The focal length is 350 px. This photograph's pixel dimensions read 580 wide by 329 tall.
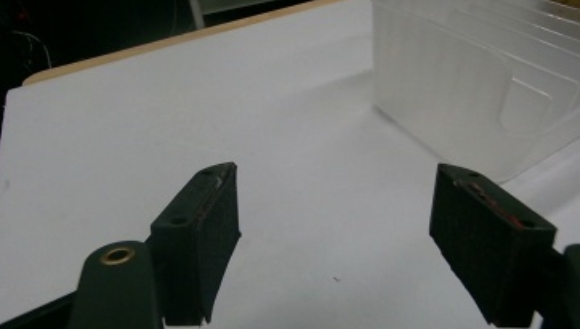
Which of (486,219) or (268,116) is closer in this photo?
(486,219)

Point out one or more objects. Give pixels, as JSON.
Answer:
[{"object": "clear ribbed plastic tray", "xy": [476, 97]}]

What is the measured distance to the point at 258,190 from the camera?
242 millimetres

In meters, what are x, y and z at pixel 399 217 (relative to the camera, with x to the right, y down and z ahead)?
(0.069, 0.033, 0.217)

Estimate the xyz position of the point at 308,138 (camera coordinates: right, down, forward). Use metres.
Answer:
(0.015, -0.020, 0.278)

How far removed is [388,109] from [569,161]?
0.436 ft

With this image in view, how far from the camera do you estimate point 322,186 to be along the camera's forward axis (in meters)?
0.240

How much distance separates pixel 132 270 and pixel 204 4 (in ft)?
5.700

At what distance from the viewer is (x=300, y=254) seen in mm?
203

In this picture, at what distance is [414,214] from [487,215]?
0.479 feet

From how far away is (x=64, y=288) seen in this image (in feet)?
0.654

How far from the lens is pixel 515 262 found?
69 millimetres

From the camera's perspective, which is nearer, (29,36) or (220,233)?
(220,233)

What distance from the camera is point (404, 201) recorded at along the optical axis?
0.225 meters

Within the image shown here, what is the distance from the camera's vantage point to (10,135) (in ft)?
1.017

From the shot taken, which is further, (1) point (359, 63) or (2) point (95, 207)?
(1) point (359, 63)

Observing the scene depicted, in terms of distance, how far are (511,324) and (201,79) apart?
339 millimetres

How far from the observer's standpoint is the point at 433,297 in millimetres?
177
